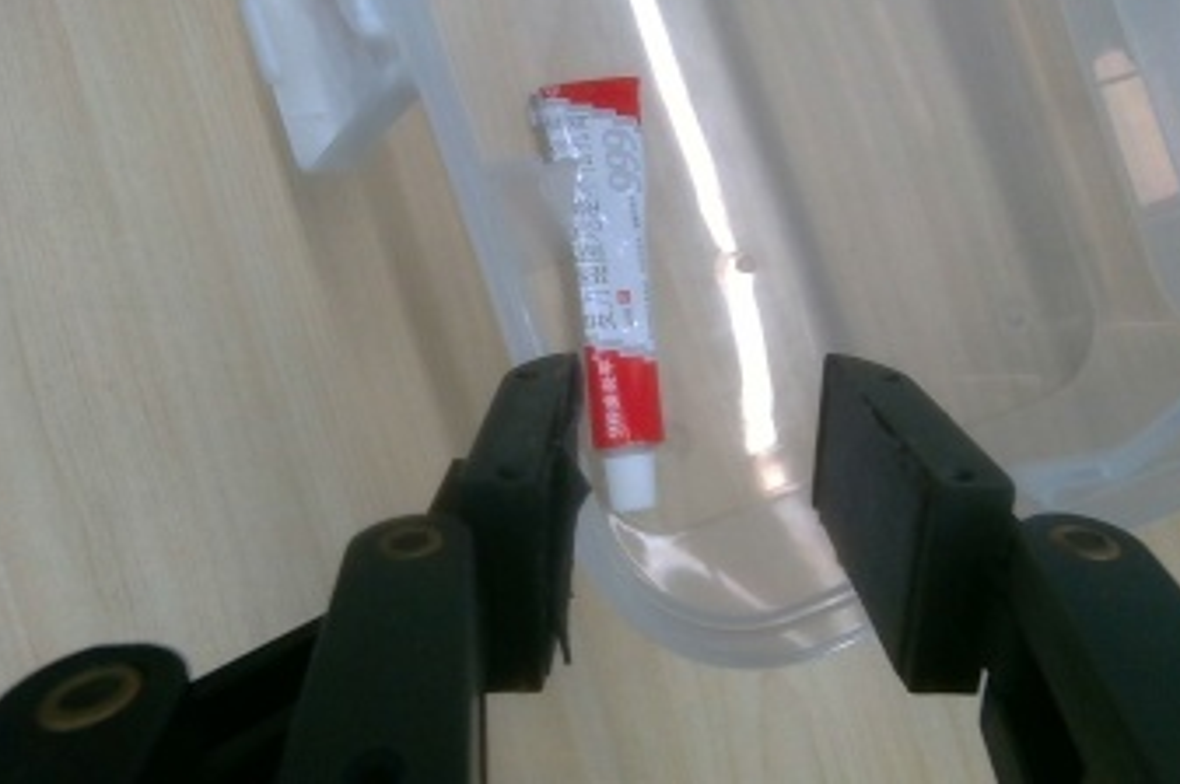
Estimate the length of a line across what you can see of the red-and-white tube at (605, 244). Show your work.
Real span ~ 12.9 cm
Endpoints: (582, 81), (644, 510)
Span in the image = sqrt((644 - 582)**2 + (510 - 81)**2) = 433 px
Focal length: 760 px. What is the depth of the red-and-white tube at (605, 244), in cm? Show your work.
Distance from the camera = focal length * real span / span in the image = 760 * 12.9 / 433 = 22.6 cm
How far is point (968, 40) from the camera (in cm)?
25.2
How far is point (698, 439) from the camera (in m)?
0.239
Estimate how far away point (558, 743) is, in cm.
23.1
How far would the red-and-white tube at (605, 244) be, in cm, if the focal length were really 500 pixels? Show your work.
Distance from the camera = focal length * real span / span in the image = 500 * 12.9 / 433 = 14.9 cm
